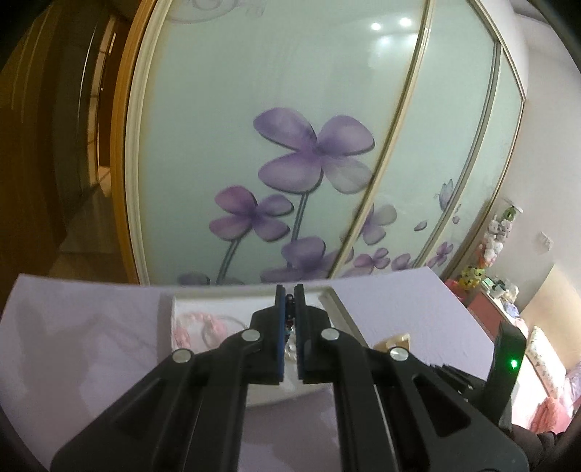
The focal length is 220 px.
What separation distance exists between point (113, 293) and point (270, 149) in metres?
0.536

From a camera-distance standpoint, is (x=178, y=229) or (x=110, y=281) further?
(x=110, y=281)

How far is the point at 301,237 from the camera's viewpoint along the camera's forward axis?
85.0 cm

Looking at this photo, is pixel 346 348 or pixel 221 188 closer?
pixel 346 348

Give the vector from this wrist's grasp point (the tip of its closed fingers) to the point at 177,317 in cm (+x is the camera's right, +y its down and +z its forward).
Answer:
(-17.6, 9.1, 17.2)

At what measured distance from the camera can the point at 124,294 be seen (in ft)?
0.989

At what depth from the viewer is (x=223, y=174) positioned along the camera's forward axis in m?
0.602

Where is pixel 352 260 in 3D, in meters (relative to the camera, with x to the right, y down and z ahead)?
(0.319, 0.120, 1.110)

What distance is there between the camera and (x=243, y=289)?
1.228ft

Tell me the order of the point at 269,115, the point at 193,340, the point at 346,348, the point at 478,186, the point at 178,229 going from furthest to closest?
1. the point at 478,186
2. the point at 178,229
3. the point at 269,115
4. the point at 193,340
5. the point at 346,348

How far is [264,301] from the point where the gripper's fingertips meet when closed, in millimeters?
272

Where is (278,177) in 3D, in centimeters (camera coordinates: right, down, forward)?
(-3.5, -18.4, 66.9)

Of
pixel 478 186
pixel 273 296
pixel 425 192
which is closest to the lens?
pixel 273 296

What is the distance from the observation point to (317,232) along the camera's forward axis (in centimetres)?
86.1

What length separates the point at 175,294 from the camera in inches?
12.62

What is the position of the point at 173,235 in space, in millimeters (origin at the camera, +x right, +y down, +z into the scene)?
(-379, -4, 656)

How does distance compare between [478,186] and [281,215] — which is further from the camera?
[478,186]

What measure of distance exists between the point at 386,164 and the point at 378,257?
60.0 centimetres

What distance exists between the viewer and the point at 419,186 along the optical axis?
96.6 cm

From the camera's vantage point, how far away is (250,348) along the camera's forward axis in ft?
0.232

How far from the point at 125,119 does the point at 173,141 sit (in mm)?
157

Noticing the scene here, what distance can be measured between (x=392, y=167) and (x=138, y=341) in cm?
97.8

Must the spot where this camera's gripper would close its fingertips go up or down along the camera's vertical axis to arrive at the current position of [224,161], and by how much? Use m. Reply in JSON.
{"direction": "up", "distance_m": 0.247}

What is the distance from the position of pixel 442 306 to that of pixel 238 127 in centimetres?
75.9

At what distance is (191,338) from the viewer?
286 mm

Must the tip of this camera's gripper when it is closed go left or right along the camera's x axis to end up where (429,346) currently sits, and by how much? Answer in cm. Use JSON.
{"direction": "right", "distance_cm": 31.3}

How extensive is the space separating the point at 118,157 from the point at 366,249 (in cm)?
112.0
